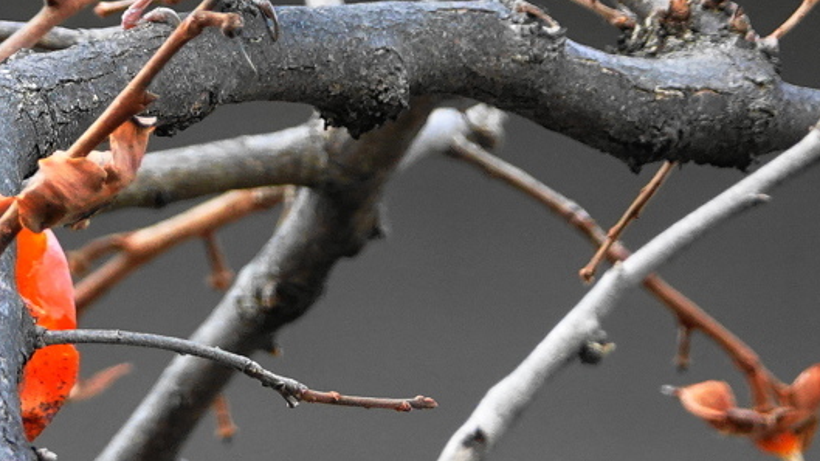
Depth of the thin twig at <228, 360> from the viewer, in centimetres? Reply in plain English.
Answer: In camera coordinates, the thin twig at <228, 360> has a depth of 56.3 centimetres.
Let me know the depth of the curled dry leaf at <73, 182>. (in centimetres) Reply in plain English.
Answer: The depth of the curled dry leaf at <73, 182> is 54.0 centimetres.
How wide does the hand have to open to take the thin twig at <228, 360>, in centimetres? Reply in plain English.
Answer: The thin twig at <228, 360> is approximately 0.4 centimetres in width.
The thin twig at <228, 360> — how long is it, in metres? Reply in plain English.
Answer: At its longest, the thin twig at <228, 360> measures roughly 0.103 metres.
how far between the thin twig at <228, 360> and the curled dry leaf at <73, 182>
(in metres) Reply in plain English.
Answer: The real-world distance between the thin twig at <228, 360> and the curled dry leaf at <73, 182> is approximately 0.065 metres.
